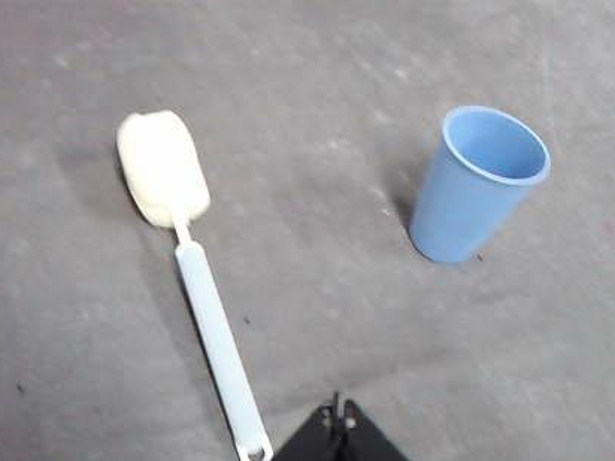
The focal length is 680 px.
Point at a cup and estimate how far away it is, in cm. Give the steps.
Position in the image: (491, 157)
Opposite edges: (411, 236), (519, 121)
Apparent size = √((519 − 411)² + (236 − 121)²) = 158 px
Actual size ≈ 12.0 cm
Distance from the camera = focal length × actual size / apparent size = 680 × 12.0 / 158 = 51.6 cm
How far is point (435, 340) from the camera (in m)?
0.501
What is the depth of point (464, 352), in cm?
50.2
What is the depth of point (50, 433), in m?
0.384
